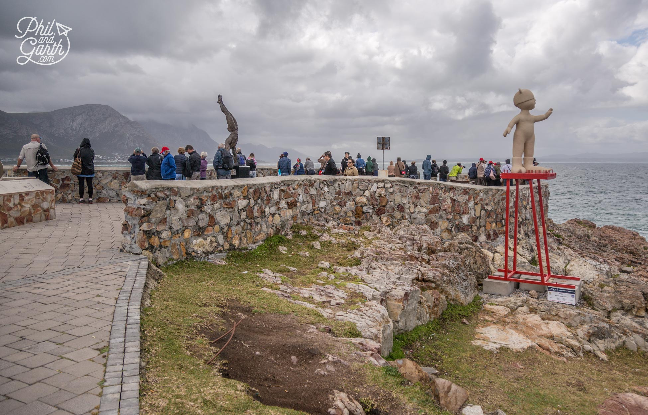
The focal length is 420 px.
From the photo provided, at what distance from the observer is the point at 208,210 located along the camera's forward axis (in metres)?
7.39

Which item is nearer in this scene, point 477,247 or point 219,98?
point 477,247

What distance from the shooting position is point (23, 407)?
2682 mm

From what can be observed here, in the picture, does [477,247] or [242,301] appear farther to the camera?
[477,247]

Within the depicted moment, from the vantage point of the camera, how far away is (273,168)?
69.4 ft

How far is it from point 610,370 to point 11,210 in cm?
1140

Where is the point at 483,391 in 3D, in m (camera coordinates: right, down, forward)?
(1.88, 2.17, 4.97)

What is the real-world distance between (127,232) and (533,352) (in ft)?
20.9

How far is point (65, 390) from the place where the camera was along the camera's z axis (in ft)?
9.45

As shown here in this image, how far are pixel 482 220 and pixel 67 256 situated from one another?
33.1ft

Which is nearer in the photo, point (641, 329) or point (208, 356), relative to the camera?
point (208, 356)

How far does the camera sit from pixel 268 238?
900cm

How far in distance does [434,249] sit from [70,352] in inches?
302

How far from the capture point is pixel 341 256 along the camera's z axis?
8711 mm

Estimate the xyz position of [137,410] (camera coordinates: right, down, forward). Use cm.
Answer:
(-119, 130, 268)

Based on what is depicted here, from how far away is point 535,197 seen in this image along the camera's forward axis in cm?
1631

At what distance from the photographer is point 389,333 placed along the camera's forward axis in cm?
521

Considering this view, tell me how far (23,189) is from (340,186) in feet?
24.9

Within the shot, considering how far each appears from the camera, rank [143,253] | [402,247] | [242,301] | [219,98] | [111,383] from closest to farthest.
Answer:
[111,383] → [242,301] → [143,253] → [402,247] → [219,98]

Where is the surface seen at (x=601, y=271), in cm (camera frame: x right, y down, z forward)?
(734, 170, 1116)

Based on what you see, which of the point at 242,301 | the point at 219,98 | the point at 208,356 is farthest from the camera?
the point at 219,98

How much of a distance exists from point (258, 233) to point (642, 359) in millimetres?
6895

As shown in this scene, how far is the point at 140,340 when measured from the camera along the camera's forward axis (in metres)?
3.62
